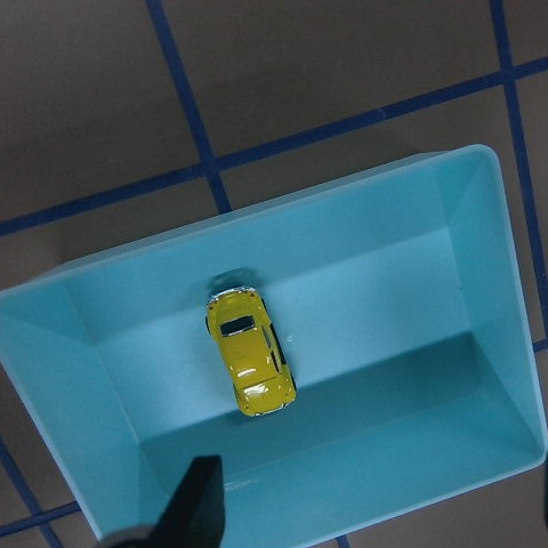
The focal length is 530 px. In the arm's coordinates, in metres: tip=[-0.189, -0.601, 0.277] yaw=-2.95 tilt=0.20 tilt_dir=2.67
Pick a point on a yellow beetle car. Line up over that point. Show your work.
Yellow beetle car: at (249, 354)
Where the gripper would land: (302, 268)
Offset right in the picture: about -0.046 m
Offset up in the picture: about -0.056 m
Picture right, in the arm's axes = (cos(yaw), sin(yaw)) = (cos(-2.95), sin(-2.95)) = (-0.982, -0.190)
Picture up, in the arm's axes = (-sin(yaw), cos(yaw)) = (0.190, -0.982)
Move = offset right * picture right + offset up * picture up = -0.046 * (-0.982, -0.190) + (-0.056) * (0.190, -0.982) = (0.035, 0.064) m
Goal = tip + move = (-0.189, -0.601) + (0.035, 0.064) = (-0.154, -0.537) m
Length of the move = sqrt(0.035^2 + 0.064^2) = 0.073 m
Lined up to begin with (within 0.02 m)? 0.073 >= 0.02, so no
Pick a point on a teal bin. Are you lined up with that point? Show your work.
Teal bin: at (510, 285)
Where the gripper would land: (302, 268)
Offset right in the picture: about 0.131 m
Offset up in the picture: about 0.001 m
Picture right, in the arm's axes = (cos(yaw), sin(yaw)) = (cos(-2.95), sin(-2.95)) = (-0.982, -0.190)
Picture up, in the arm's axes = (-sin(yaw), cos(yaw)) = (0.190, -0.982)
Move = offset right * picture right + offset up * picture up = 0.131 * (-0.982, -0.190) + 0.001 * (0.190, -0.982) = (-0.128, -0.026) m
Goal = tip + move = (-0.189, -0.601) + (-0.128, -0.026) = (-0.317, -0.627) m
Length of the move = sqrt((-0.128)^2 + (-0.026)^2) = 0.131 m
Lined up (within 0.02 m)? 0.131 >= 0.02, so no
